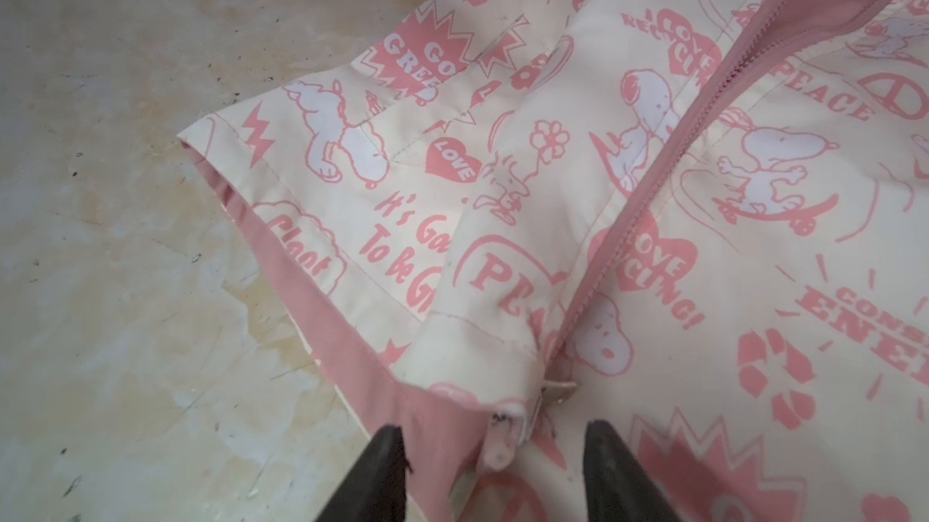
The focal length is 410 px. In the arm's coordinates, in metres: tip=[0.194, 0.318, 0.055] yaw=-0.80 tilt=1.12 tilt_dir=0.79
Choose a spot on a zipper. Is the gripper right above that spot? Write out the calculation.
Zipper: pixel (745, 66)
Where the gripper would land: (495, 486)
Error right in the image ~ 0.123 m
Error up in the image ~ 0.164 m
Image right, in the arm's axes = (cos(yaw), sin(yaw)) = (cos(-0.80), sin(-0.80)) = (0.697, -0.717)
Image up, in the arm's axes = (-sin(yaw), cos(yaw)) = (0.717, 0.697)
Move = error right * image right + error up * image up = 0.123 * (0.697, -0.717) + 0.164 * (0.717, 0.697) = (0.203, 0.026) m
Goal = tip + move = (0.194, 0.318) + (0.203, 0.026) = (0.397, 0.344) m
Distance to move = sqrt(0.203**2 + 0.026**2) = 0.205 m
Lined up (within 0.02 m)? 0.205 >= 0.02, so no
